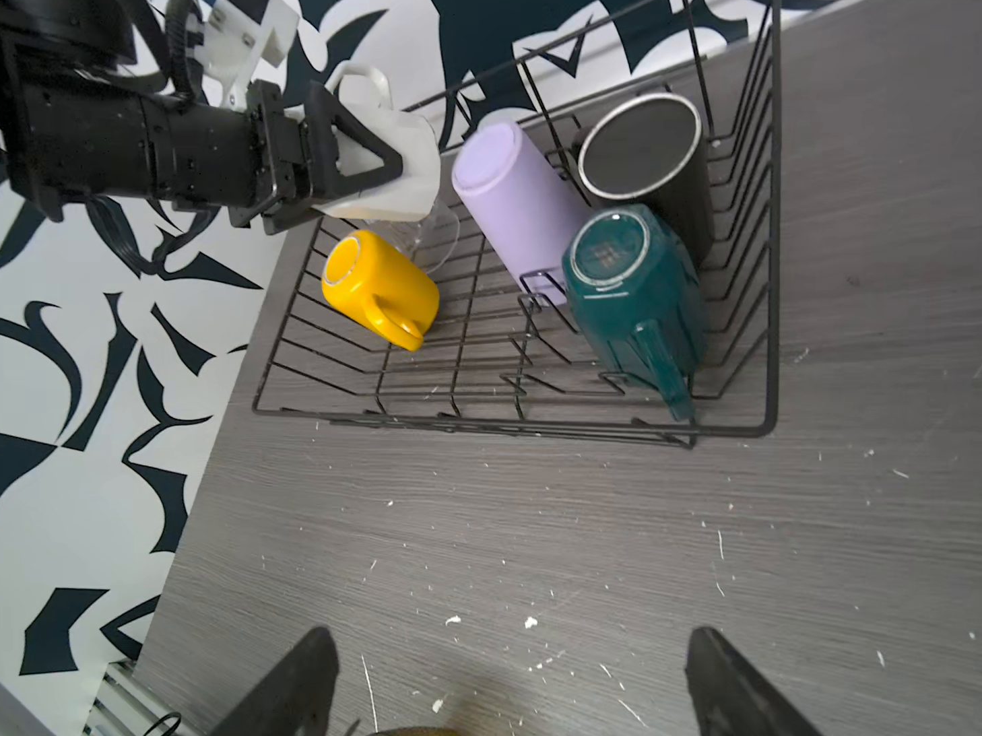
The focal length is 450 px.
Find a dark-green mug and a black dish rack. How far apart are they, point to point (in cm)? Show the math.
Dark-green mug: at (630, 269), depth ≈ 24.8 cm
Black dish rack: at (504, 373), depth ≈ 44.7 cm
Difference across the image ≈ 8.9 cm
Depth difference = 44.7 - 24.8 = 19.9 cm
Straight-line distance = √(difference across the image² + depth difference²) = √(8.9² + 19.9²) = 21.8 cm
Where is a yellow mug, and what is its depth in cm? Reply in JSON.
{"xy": [378, 289], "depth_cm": 42.8}
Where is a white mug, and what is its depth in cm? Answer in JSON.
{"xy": [401, 198], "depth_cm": 36.8}
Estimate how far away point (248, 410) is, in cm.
66.4
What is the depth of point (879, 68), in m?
0.367
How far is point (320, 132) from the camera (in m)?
0.290
